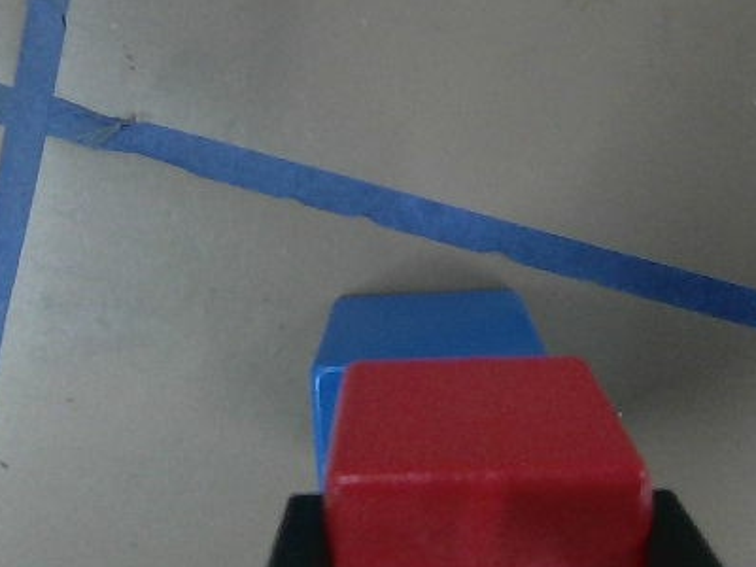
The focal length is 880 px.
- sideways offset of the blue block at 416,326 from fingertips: Left: 1 cm.
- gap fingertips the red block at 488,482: 3 cm.
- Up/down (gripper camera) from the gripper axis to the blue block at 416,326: Up.
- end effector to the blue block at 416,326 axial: 4 cm.
